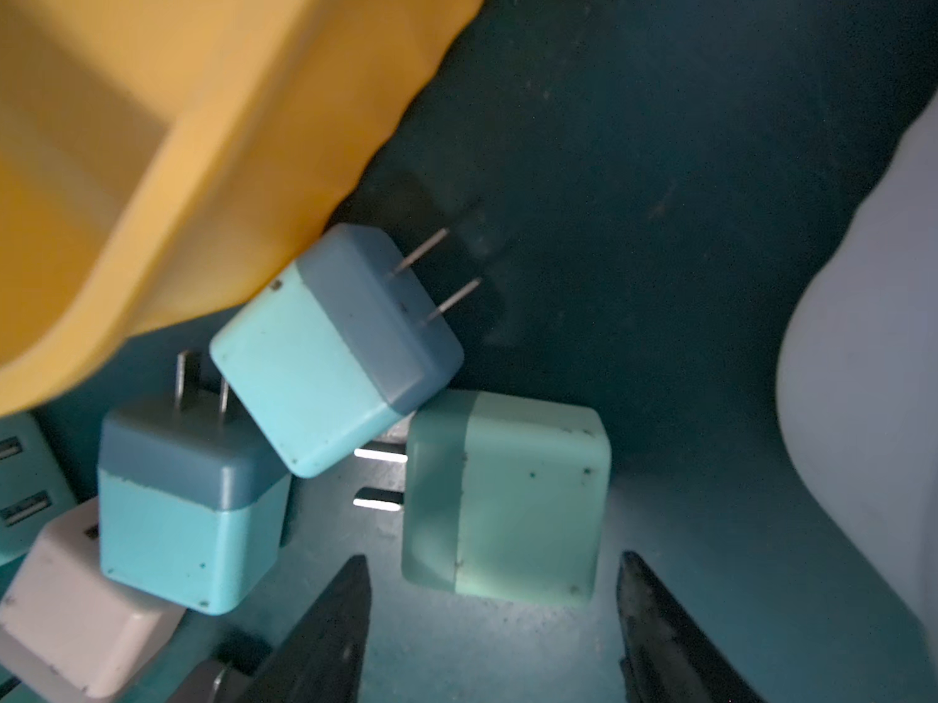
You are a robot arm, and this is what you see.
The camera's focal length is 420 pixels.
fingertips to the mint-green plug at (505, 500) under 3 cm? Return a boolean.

true

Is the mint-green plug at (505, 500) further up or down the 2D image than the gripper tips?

up

